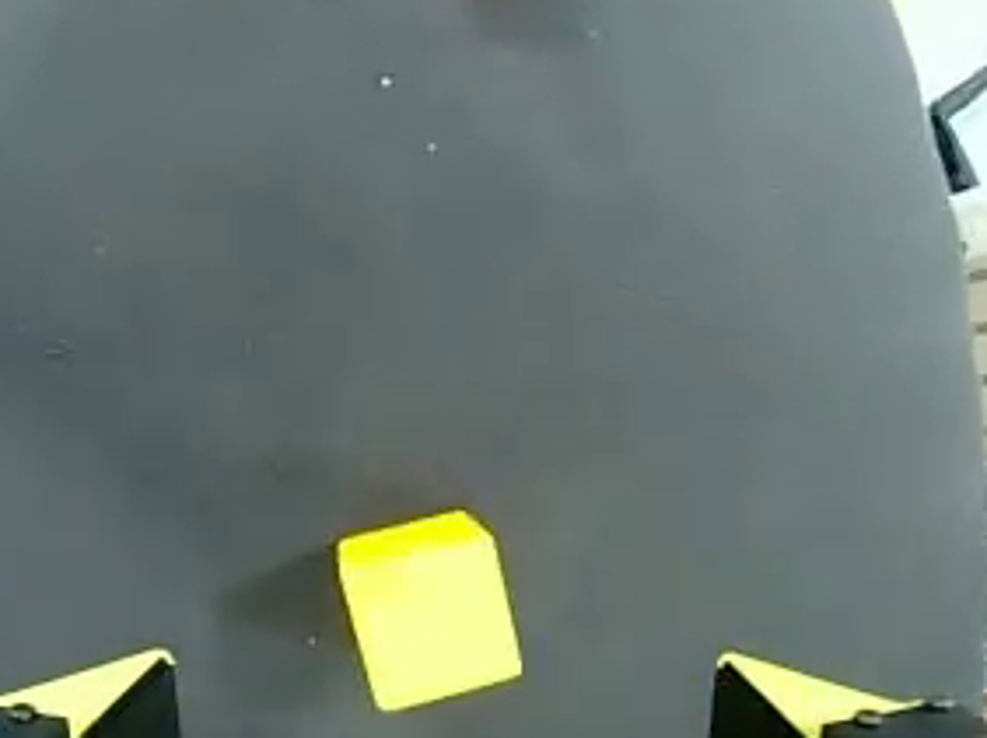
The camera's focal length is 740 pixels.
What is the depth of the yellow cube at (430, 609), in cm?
14.1
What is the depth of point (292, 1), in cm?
16.7
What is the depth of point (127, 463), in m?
0.16
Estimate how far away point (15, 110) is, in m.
0.15
